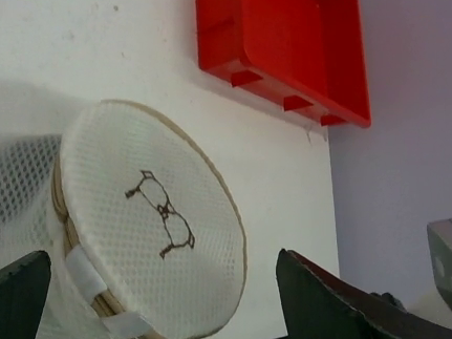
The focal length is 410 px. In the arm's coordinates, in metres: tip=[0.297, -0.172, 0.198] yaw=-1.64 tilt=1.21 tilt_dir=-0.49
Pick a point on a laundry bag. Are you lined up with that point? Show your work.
Laundry bag: pixel (132, 212)
Where the gripper would land if it went straight down: (66, 258)
Gap right in the picture ~ 0.038 m
Gap up in the picture ~ 0.026 m
Picture right, in the arm's axes = (cos(yaw), sin(yaw)) = (cos(-1.64), sin(-1.64)) = (-0.069, -0.998)
Picture up, in the arm's axes = (-sin(yaw), cos(yaw)) = (0.998, -0.069)
Move = gap right * picture right + gap up * picture up = 0.038 * (-0.069, -0.998) + 0.026 * (0.998, -0.069) = (0.023, -0.040) m
Target = tip + move = (0.297, -0.172) + (0.023, -0.040) = (0.320, -0.212) m
Length of the move = sqrt(0.023**2 + (-0.040)**2) = 0.046 m
Lined up (within 0.02 m)? 0.046 >= 0.02, so no
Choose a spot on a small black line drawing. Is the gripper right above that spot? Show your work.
Small black line drawing: pixel (167, 211)
Where the gripper would land if it went straight down: (66, 258)
Gap right in the picture ~ 0.068 m
Gap up in the picture ~ 0.029 m
Picture right, in the arm's axes = (cos(yaw), sin(yaw)) = (cos(-1.64), sin(-1.64)) = (-0.069, -0.998)
Picture up, in the arm's axes = (-sin(yaw), cos(yaw)) = (0.998, -0.069)
Move = gap right * picture right + gap up * picture up = 0.068 * (-0.069, -0.998) + 0.029 * (0.998, -0.069) = (0.024, -0.070) m
Target = tip + move = (0.297, -0.172) + (0.024, -0.070) = (0.321, -0.242) m
Length of the move = sqrt(0.024**2 + (-0.070)**2) = 0.074 m
Lined up (within 0.02 m)? 0.074 >= 0.02, so no
